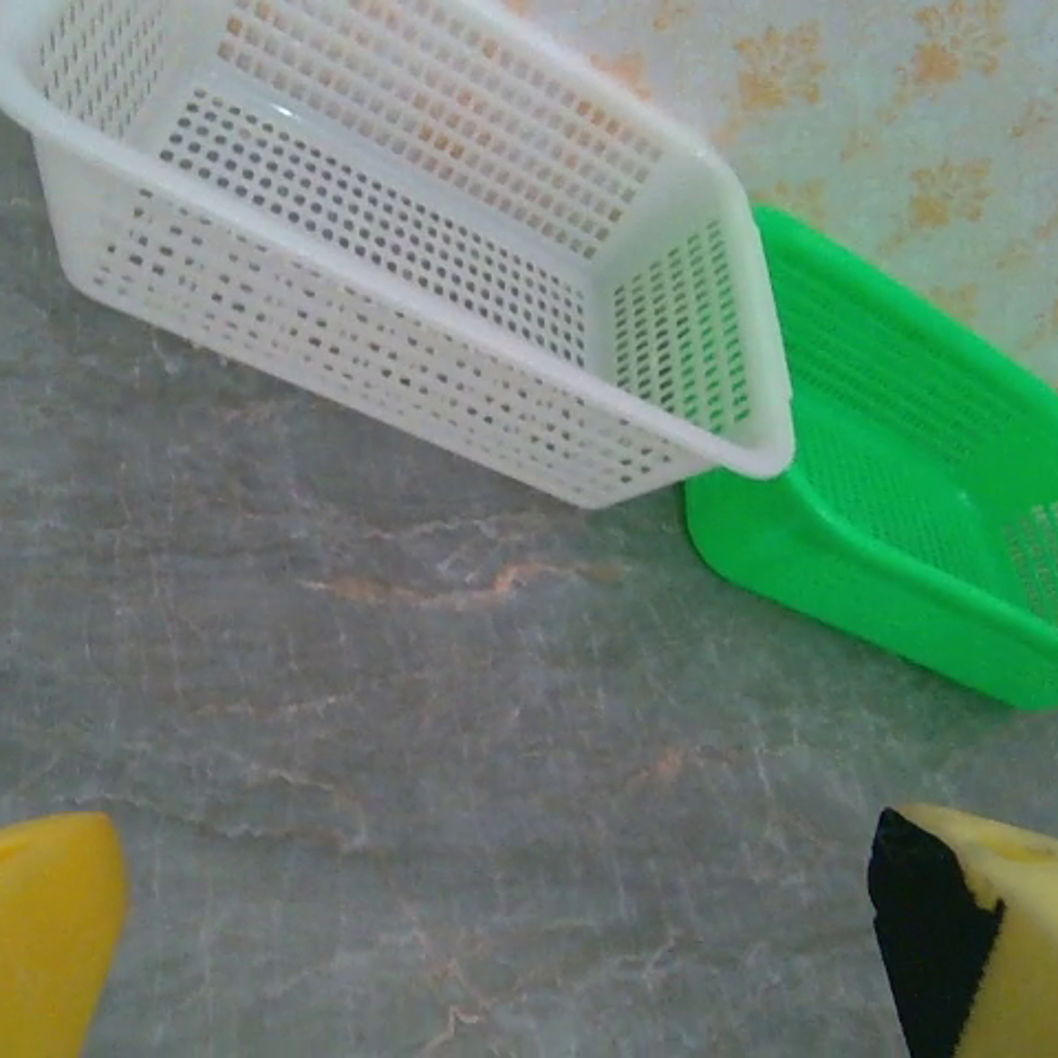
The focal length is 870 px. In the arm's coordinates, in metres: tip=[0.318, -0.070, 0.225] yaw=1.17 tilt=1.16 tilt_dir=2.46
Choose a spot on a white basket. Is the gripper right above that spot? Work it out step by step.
White basket: pixel (426, 375)
Going straight down, the gripper lands at: (94, 1037)
Offset right in the image ≈ 0.058 m
Offset up in the image ≈ 0.231 m
Image right, in the arm's axes = (cos(yaw), sin(yaw)) = (cos(1.17), sin(1.17)) = (0.390, 0.921)
Image up, in the arm's axes = (-sin(yaw), cos(yaw)) = (-0.921, 0.390)
Move = offset right × image right + offset up × image up = 0.058 × (0.390, 0.921) + 0.231 × (-0.921, 0.390) = (-0.190, 0.144) m
New position = tip + move = (0.318, -0.070) + (-0.190, 0.144) = (0.128, 0.074) m
Distance to move = √((-0.190)² + 0.144²) = 0.238 m
Lined up (within 0.02 m)? 0.238 ≥ 0.02, so no
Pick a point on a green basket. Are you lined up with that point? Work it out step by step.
Green basket: pixel (933, 596)
Going straight down, the gripper lands at: (94, 1037)
Offset right in the image ≈ 0.327 m
Offset up in the image ≈ 0.197 m
Image right, in the arm's axes = (cos(yaw), sin(yaw)) = (cos(1.17), sin(1.17)) = (0.390, 0.921)
Image up, in the arm's axes = (-sin(yaw), cos(yaw)) = (-0.921, 0.390)
Move = offset right × image right + offset up × image up = 0.327 × (0.390, 0.921) + 0.197 × (-0.921, 0.390) = (-0.054, 0.378) m
New position = tip + move = (0.318, -0.070) + (-0.054, 0.378) = (0.264, 0.308) m
Distance to move = √((-0.054)² + 0.378²) = 0.382 m
Lined up (within 0.02 m)? 0.382 ≥ 0.02, so no
